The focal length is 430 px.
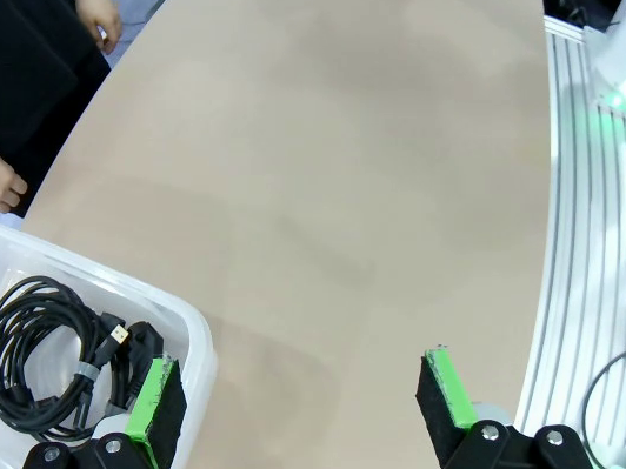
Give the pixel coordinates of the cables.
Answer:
(39, 362)

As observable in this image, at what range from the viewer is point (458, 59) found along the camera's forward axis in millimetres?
508

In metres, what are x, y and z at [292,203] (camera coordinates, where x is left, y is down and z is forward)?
(0.021, -0.031, 0.438)

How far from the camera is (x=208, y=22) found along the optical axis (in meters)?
0.568

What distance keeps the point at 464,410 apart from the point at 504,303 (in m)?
0.317

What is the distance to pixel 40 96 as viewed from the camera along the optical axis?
0.568m

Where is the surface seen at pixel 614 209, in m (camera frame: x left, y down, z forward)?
(-0.486, -0.046, 0.568)

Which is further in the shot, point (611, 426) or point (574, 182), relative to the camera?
point (574, 182)

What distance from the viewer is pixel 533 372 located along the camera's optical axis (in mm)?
487

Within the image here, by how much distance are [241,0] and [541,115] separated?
460 mm

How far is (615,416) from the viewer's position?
1.468ft

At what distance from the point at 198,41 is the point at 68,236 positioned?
1.054 ft

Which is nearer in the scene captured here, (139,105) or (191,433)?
(191,433)

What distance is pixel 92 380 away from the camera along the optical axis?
0.295 m

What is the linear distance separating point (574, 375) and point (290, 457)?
1.311 feet

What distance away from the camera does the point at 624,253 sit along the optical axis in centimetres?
53.9

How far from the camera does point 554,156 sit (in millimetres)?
611

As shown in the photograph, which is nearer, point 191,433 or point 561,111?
point 191,433
